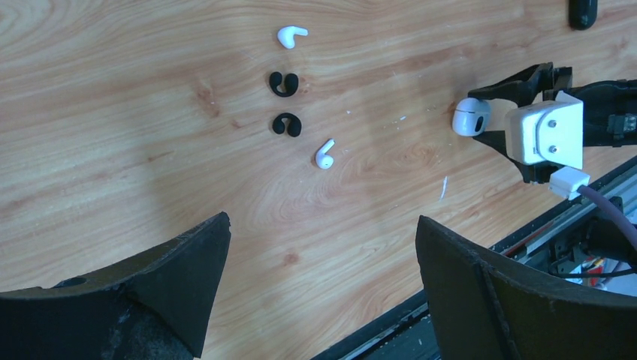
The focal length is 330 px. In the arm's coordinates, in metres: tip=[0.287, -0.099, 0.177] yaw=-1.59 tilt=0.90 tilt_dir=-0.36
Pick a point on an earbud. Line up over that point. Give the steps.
Earbud: at (324, 159)
Going straight down, the gripper lands at: (250, 191)
Gap right in the image ≈ 0.070 m
Gap up in the image ≈ 0.031 m
Image right, in the arm's axes = (cos(yaw), sin(yaw)) = (cos(-1.59), sin(-1.59)) = (-0.019, -1.000)
Image up, in the arm's axes = (-sin(yaw), cos(yaw)) = (1.000, -0.019)
Move = gap right · image right + gap up · image up = 0.070 · (-0.019, -1.000) + 0.031 · (1.000, -0.019) = (0.030, -0.071) m
Target = tip + move = (0.287, -0.099) + (0.030, -0.071) = (0.317, -0.170) m
Distance to move = √(0.030² + (-0.071)²) = 0.077 m
Lined up to begin with (within 0.02 m)? 0.077 ≥ 0.02, so no
